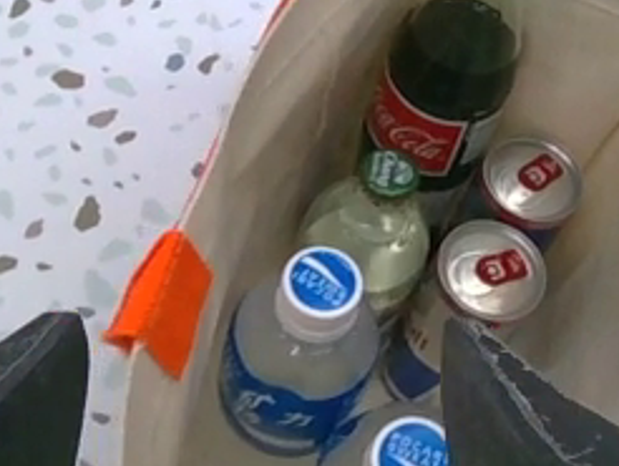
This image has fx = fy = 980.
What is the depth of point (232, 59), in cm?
67.0
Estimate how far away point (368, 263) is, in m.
0.46
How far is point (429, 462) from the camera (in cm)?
32.5
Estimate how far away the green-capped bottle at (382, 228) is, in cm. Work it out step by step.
Actual size ~ 5.9 cm
Edges: (337, 182), (421, 269)
Size in pixels = sqrt((421 - 337)**2 + (269 - 182)**2) = 121 px
Depth = focal length * actual size / size in pixels = 980 * 5.9 / 121 = 47.8 cm
